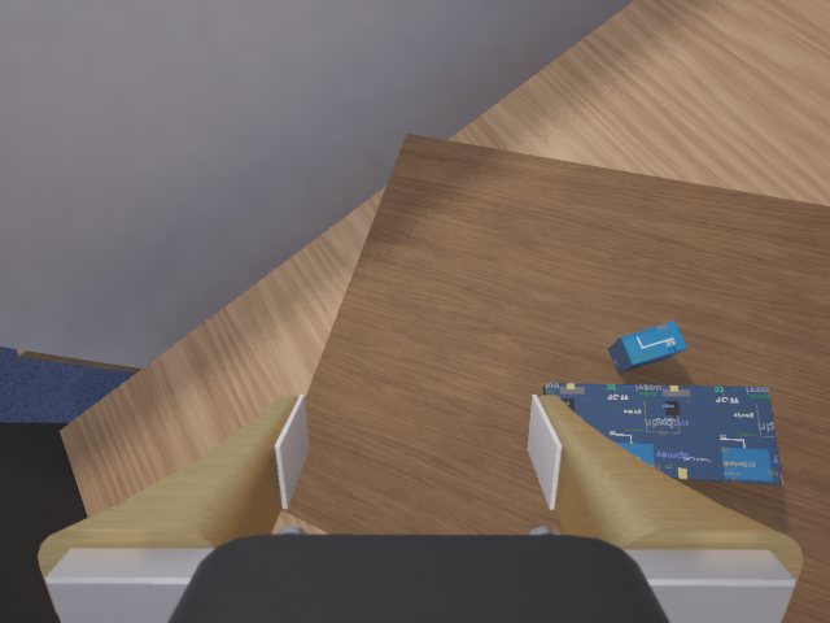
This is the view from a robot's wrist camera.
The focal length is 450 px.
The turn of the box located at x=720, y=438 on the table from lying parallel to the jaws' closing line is 2 deg.
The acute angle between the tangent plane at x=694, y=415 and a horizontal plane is 0 deg.
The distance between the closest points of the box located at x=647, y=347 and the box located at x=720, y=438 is 1.6 centimetres.
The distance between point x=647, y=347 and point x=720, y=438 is 8.2 centimetres.
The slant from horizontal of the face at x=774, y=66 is 0 deg.
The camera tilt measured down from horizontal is 70 deg.
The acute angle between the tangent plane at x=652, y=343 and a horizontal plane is 0 deg.
